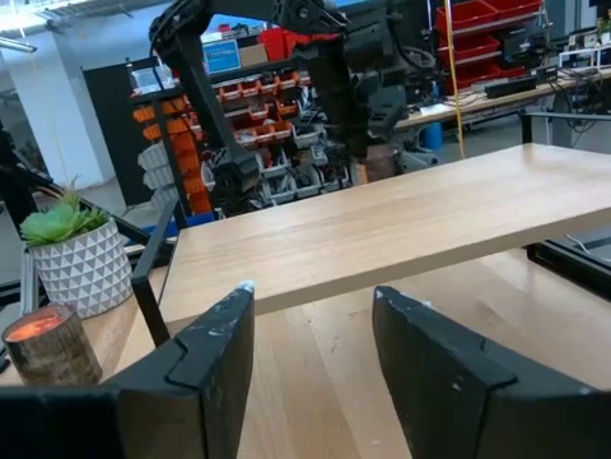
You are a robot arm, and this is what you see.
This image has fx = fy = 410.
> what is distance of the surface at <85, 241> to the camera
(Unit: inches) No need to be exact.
23
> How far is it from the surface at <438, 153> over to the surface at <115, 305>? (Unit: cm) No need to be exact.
357
